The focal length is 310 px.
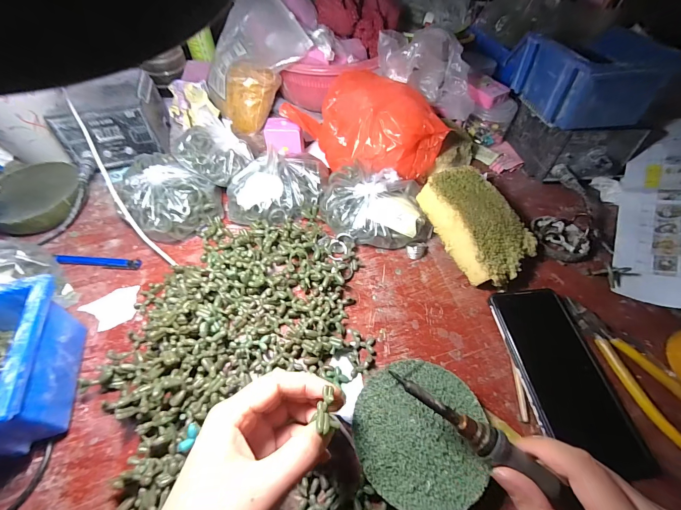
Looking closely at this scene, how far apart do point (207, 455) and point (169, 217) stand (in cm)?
26.4

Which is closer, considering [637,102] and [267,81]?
[637,102]

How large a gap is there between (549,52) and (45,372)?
0.63 metres

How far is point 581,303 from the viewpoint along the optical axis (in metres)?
0.35

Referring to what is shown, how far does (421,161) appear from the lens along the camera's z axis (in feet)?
1.41

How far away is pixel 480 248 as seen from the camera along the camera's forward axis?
1.069ft

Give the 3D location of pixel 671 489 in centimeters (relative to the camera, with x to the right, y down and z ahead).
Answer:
(26.5, 18.8, 24.8)

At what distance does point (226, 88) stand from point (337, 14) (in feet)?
0.67

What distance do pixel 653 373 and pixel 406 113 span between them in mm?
381

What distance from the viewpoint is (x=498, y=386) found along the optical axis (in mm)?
293

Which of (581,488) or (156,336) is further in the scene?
(156,336)

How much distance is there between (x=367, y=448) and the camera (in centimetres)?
24.1

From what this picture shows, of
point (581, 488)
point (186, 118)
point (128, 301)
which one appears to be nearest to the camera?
point (581, 488)

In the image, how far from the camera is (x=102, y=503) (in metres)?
0.24

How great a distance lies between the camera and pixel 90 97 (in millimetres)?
416

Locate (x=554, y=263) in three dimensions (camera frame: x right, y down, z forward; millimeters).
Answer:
(265, 10, 383)

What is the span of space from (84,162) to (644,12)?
2257 mm

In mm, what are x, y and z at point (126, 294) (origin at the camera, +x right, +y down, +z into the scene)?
(-237, 44, 343)

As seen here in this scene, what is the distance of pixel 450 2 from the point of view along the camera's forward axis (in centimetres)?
58.9

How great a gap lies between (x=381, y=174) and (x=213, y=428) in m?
0.30

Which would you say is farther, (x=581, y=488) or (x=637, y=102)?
(x=637, y=102)

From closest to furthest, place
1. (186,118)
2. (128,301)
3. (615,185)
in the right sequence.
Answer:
(128,301) < (615,185) < (186,118)

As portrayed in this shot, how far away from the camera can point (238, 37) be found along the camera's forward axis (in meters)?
0.49
